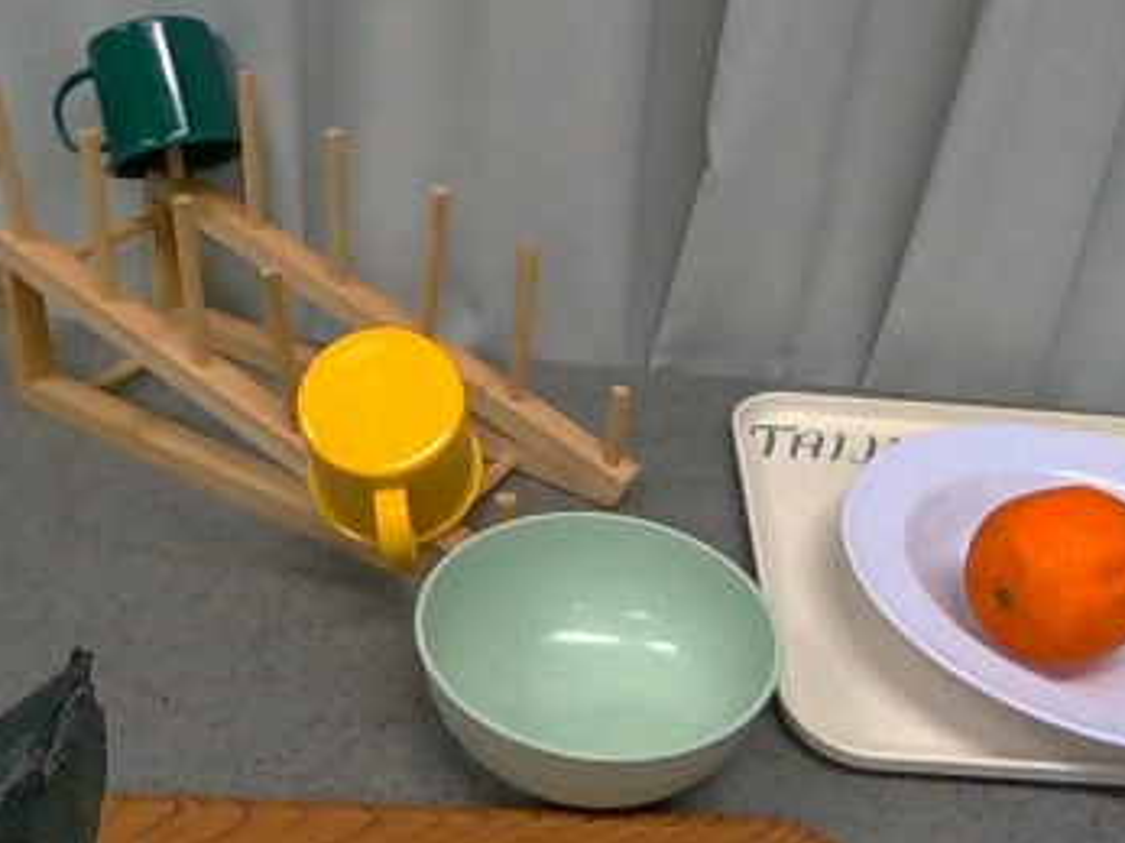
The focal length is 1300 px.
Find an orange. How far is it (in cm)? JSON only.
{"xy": [1068, 569], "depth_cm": 51.2}
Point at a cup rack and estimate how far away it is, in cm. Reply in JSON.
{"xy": [30, 261], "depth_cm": 63.3}
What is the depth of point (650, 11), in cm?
64.7
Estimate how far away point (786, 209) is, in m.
0.697
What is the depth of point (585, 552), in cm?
53.9
